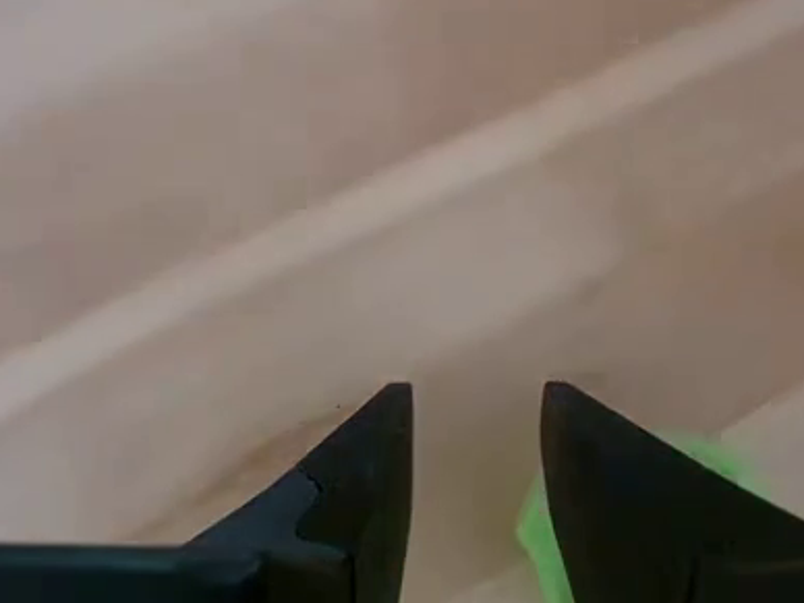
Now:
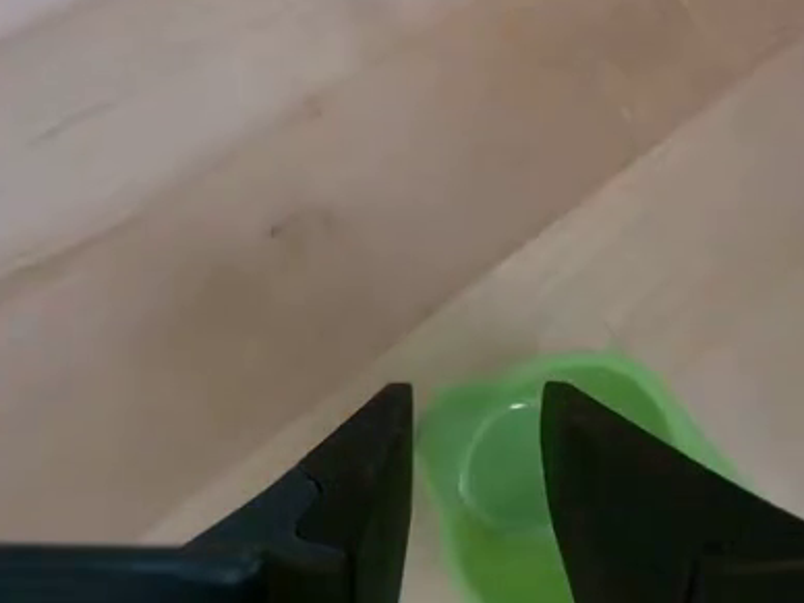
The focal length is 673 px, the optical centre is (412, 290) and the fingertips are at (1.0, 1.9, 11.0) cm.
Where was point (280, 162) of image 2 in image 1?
[561, 335]
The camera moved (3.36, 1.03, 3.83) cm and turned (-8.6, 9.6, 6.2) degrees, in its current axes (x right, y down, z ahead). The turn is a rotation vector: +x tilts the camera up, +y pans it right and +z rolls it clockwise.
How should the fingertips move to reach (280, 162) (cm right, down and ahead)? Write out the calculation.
In image 1: (561, 335)
Lens distortion: small
With the camera's turn undone = (561, 335) rotated by (8.6, -9.6, -6.2) degrees = (445, 224)
Disparity in x = 445 - 280 = 165 px
Pixels from centre = 445 - 412 = 33 px
Depth = (focal length × move right - pixels from centre × move ahead) / disparity = (673 × 3.36 - 33 × 3.83) / 165 = (2261.28 - 126.39) / 165 = 2134.89 / 165 = 12.9 cm
Right of the camera = (x - centre x) × depth / focal length = (280 - 412) × 12.9 / 673 = -2.5 cm
Down from the camera = (y - centre y) × depth / focal length = (162 - 290) × 12.9 / 673 = -2.5 cm
From the fingertips = (right, down, depth) - fingertips = (-2.5, -2.5, 12.9) - (1.0, 1.9, 11.0) = (-3.5, -4.4, 1.9) cm
Between the fingers? no
